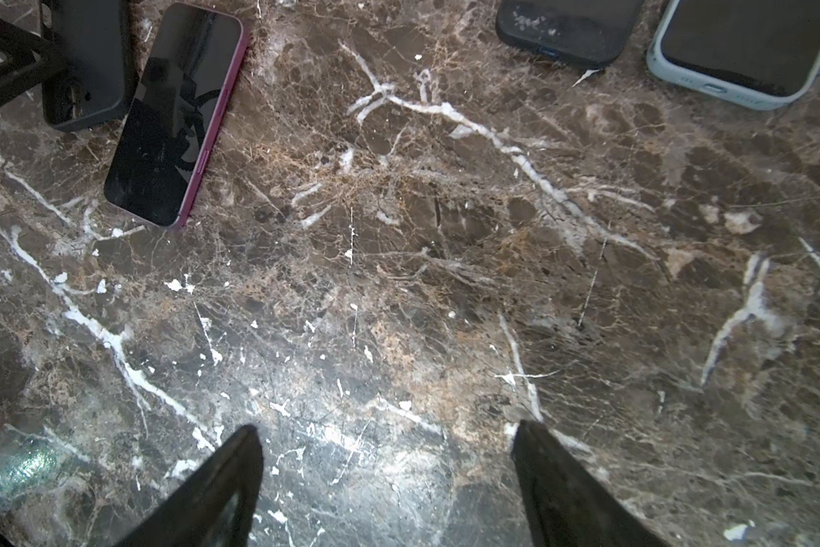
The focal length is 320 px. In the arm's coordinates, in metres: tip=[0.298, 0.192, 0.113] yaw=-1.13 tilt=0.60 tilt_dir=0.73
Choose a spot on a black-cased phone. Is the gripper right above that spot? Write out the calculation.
Black-cased phone: at (567, 17)
Going straight down, the gripper lands at: (418, 365)
Error right in the image ≈ 0.089 m
Error up in the image ≈ 0.187 m
Image right, in the arm's axes = (cos(yaw), sin(yaw)) = (cos(-1.13), sin(-1.13)) = (0.427, -0.904)
Image up, in the arm's axes = (-sin(yaw), cos(yaw)) = (0.904, 0.427)
Move = error right × image right + error up × image up = 0.089 × (0.427, -0.904) + 0.187 × (0.904, 0.427) = (0.207, -0.001) m
New position = tip + move = (0.298, 0.192) + (0.207, -0.001) = (0.505, 0.191) m
Length of the move = √(0.207² + (-0.001)²) = 0.207 m
Lined up (within 0.02 m)? 0.207 ≥ 0.02, so no
